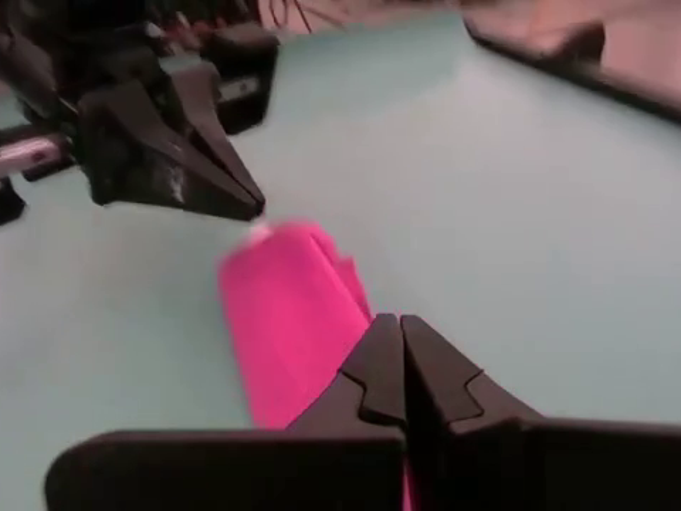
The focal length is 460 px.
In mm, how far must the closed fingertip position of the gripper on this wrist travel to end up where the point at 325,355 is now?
87

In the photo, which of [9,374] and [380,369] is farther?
[9,374]

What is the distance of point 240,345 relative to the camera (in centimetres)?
21.4

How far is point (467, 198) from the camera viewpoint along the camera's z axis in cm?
30.2

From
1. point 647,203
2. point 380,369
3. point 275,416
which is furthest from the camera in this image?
point 647,203

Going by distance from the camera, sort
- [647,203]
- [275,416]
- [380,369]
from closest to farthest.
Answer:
[380,369] → [275,416] → [647,203]

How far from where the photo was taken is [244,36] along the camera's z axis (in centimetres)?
26.5

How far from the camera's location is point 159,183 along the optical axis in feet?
0.702

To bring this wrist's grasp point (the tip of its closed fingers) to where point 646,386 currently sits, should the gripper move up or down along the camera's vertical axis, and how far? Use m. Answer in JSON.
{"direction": "down", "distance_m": 0.034}

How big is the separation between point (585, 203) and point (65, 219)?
1.172 ft

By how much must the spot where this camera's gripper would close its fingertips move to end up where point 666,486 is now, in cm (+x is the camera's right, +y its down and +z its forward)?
(1.3, -0.1, -7.4)

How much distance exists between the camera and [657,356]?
0.633 feet

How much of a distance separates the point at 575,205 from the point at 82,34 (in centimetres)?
28.5

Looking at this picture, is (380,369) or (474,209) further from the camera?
(474,209)

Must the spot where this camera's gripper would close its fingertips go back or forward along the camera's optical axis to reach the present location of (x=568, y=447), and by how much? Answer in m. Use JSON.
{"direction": "back", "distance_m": 0.074}

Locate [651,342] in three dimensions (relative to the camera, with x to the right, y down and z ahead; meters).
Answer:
(0.137, 0.038, 0.198)

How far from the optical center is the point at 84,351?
9.18 inches

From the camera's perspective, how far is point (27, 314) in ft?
0.854

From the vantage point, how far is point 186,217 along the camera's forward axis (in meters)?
0.321

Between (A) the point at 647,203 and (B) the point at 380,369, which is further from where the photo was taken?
(A) the point at 647,203

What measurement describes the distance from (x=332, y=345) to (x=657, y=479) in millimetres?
163

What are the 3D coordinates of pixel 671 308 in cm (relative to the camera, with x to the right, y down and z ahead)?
(15.6, 2.5, 21.2)

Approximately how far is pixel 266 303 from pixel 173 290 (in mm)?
71

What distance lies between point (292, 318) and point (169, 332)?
7.2 cm

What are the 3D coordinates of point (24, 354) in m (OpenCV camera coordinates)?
(-0.162, 0.051, 0.236)

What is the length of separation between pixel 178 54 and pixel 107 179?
0.259ft

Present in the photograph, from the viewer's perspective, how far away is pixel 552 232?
10.46 inches
